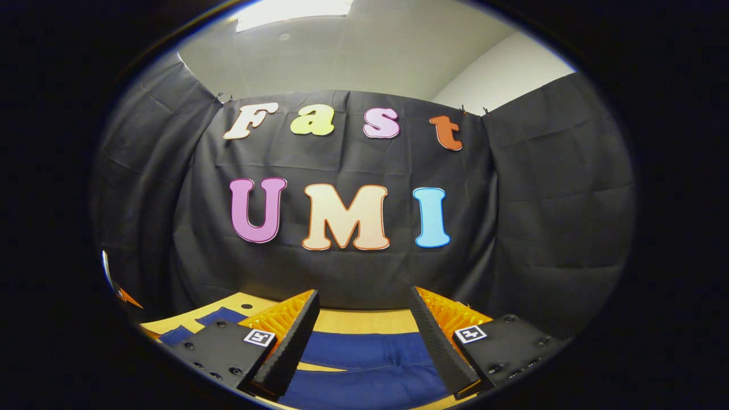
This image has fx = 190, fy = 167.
- pixel x=502, y=119 range from camera: 83 cm.
- depth of pixel x=242, y=228: 65 cm.
- range to pixel x=342, y=274: 69 cm.
